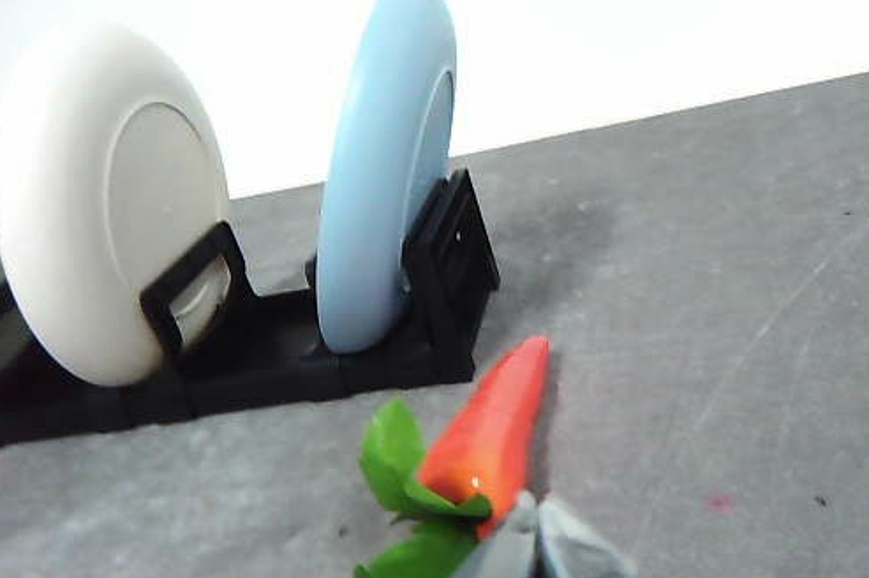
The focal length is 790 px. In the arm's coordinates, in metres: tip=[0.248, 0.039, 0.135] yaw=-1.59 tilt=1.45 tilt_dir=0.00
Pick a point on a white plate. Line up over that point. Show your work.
White plate: at (108, 168)
Going straight down, the gripper lands: below the picture
Offset right in the picture: about -0.206 m
Offset up in the picture: about 0.281 m
Picture right, in the arm's axes = (cos(yaw), sin(yaw)) = (cos(-1.59), sin(-1.59)) = (-0.019, -1.000)
Picture up, in the arm's axes = (-sin(yaw), cos(yaw)) = (1.000, -0.019)
Move = offset right * picture right + offset up * picture up = -0.206 * (-0.019, -1.000) + 0.281 * (1.000, -0.019) = (0.285, 0.201) m
New position = tip + move = (0.248, 0.039) + (0.285, 0.201) = (0.533, 0.240) m
Distance to move = sqrt(0.285^2 + 0.201^2) = 0.349 m
Lined up already (within 0.02 m)? 0.349 >= 0.02, so no
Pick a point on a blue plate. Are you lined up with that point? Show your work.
Blue plate: at (393, 131)
Going straight down, the gripper lands: below the picture
Offset right in the picture: about -0.060 m
Offset up in the picture: about 0.248 m
Picture right, in the arm's axes = (cos(yaw), sin(yaw)) = (cos(-1.59), sin(-1.59)) = (-0.019, -1.000)
Picture up, in the arm's axes = (-sin(yaw), cos(yaw)) = (1.000, -0.019)
Move = offset right * picture right + offset up * picture up = -0.060 * (-0.019, -1.000) + 0.248 * (1.000, -0.019) = (0.249, 0.055) m
New position = tip + move = (0.248, 0.039) + (0.249, 0.055) = (0.497, 0.094) m
Distance to move = sqrt(0.249^2 + 0.055^2) = 0.255 m
Lined up (within 0.02 m)? 0.255 >= 0.02, so no
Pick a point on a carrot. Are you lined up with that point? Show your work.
Carrot: at (480, 457)
Going straight down, the gripper lands: below the picture
Offset right in the picture: about -0.040 m
Offset up in the picture: about 0.150 m
Picture right, in the arm's axes = (cos(yaw), sin(yaw)) = (cos(-1.59), sin(-1.59)) = (-0.019, -1.000)
Picture up, in the arm's axes = (-sin(yaw), cos(yaw)) = (1.000, -0.019)
Move = offset right * picture right + offset up * picture up = -0.040 * (-0.019, -1.000) + 0.150 * (1.000, -0.019) = (0.151, 0.037) m
New position = tip + move = (0.248, 0.039) + (0.151, 0.037) = (0.399, 0.076) m
Distance to move = sqrt(0.151^2 + 0.037^2) = 0.155 m
Lined up (within 0.02 m)? 0.155 >= 0.02, so no
